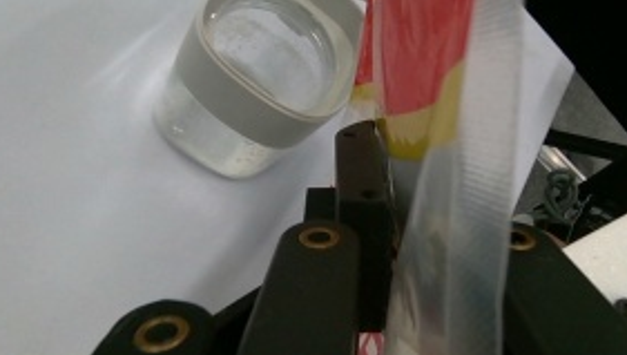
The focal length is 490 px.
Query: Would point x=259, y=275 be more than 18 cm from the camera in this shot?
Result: Yes
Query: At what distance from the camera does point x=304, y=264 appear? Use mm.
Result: Approximately 70 mm
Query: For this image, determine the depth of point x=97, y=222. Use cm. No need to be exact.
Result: Approximately 25 cm
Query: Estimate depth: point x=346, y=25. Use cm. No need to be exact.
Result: Approximately 23 cm
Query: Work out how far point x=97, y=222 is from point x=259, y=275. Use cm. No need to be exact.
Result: Approximately 9 cm
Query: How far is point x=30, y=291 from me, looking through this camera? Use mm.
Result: Approximately 231 mm
